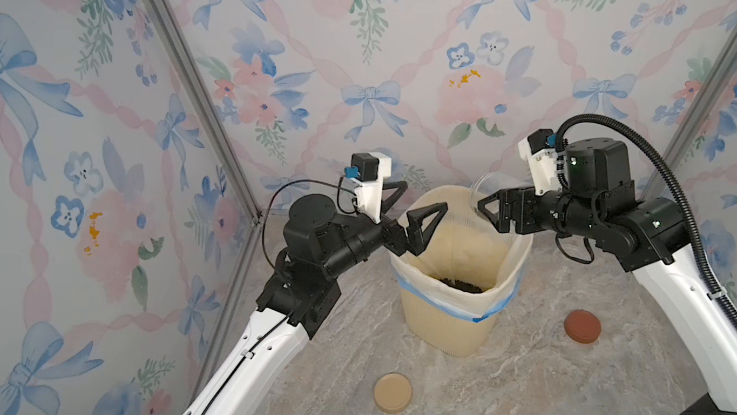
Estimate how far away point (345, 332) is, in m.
0.984
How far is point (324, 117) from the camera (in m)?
1.024
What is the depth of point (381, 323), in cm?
99.8
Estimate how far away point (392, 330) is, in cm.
98.9
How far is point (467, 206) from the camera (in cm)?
70.4
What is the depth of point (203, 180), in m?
1.006
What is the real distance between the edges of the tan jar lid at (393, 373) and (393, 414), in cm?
8.5
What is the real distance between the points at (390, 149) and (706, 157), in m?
0.793
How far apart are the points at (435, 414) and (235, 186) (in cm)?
82.6
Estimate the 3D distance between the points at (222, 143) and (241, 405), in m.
0.828
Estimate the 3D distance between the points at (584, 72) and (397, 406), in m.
0.865
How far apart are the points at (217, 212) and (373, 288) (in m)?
0.467
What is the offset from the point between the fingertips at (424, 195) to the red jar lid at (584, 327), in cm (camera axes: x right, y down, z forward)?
38.8, 26.9, 34.1
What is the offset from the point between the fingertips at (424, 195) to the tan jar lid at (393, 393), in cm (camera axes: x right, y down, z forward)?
-6.6, 39.4, 23.7
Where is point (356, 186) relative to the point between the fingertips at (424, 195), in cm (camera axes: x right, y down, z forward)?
-9.1, 0.2, -9.9
